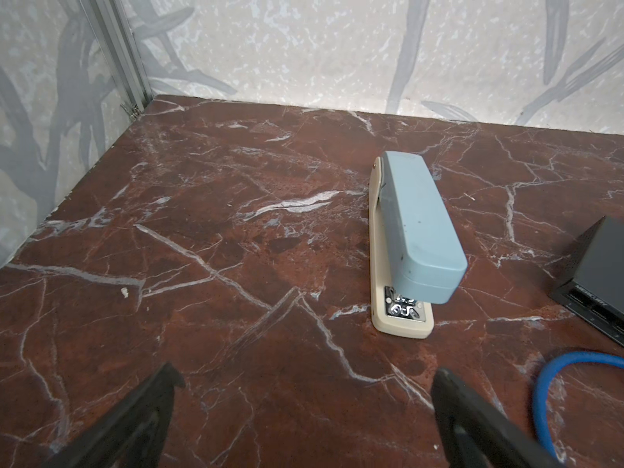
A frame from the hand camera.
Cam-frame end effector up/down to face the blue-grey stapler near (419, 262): Up.
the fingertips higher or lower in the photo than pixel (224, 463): Higher.
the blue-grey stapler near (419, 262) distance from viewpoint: 13.8 centimetres.
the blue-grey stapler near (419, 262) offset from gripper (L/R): Right: 6.3 centimetres.
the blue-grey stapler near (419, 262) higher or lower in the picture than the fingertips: Higher.
